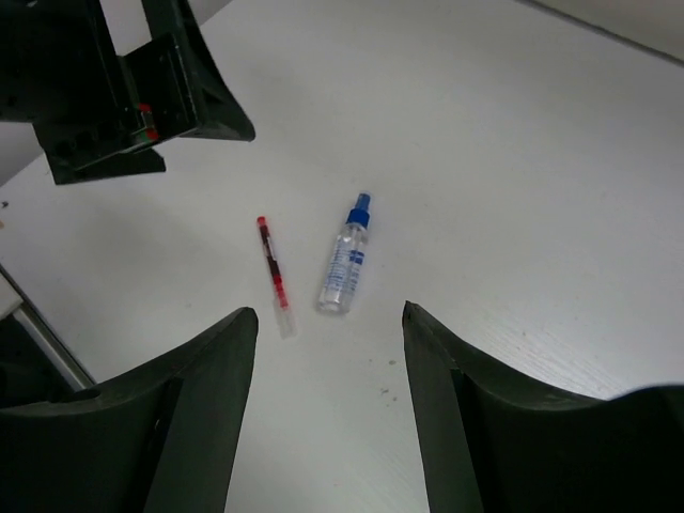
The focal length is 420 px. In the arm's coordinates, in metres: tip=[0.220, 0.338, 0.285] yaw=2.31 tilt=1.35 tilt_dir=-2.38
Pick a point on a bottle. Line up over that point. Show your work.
Bottle: pixel (340, 283)
Going straight down, the gripper lands at: (374, 411)
Gap right in the picture ≈ -0.026 m
Gap up in the picture ≈ 0.113 m
Picture right, in the arm's axes = (cos(yaw), sin(yaw)) = (cos(2.31), sin(2.31)) = (-0.674, 0.739)
Picture up, in the arm's axes = (-sin(yaw), cos(yaw)) = (-0.739, -0.674)
Move = gap right × picture right + gap up × picture up = -0.026 × (-0.674, 0.739) + 0.113 × (-0.739, -0.674) = (-0.066, -0.095) m
Target = tip + move = (0.220, 0.338) + (-0.066, -0.095) = (0.154, 0.243) m
Distance to move = √((-0.066)² + (-0.095)²) = 0.116 m
Lined up to begin with (within 0.02 m)? 0.116 ≥ 0.02, so no
